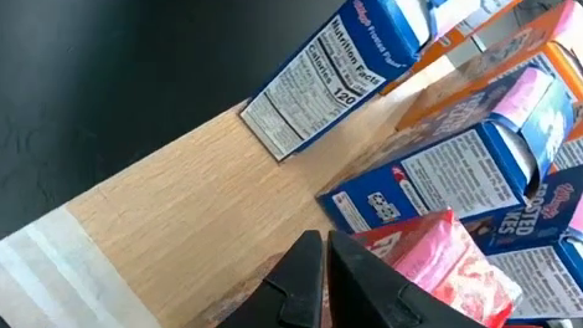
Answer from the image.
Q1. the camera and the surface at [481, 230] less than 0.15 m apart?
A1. No.

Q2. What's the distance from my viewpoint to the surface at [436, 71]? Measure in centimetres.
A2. Close to 37.9 cm.

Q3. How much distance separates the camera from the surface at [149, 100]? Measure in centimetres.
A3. Maybe 37.8 cm.

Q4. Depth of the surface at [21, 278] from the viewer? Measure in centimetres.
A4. Maybe 16.4 cm.

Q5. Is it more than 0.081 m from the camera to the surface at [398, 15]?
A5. Yes.

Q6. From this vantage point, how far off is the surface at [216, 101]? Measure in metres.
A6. Around 0.417 m.

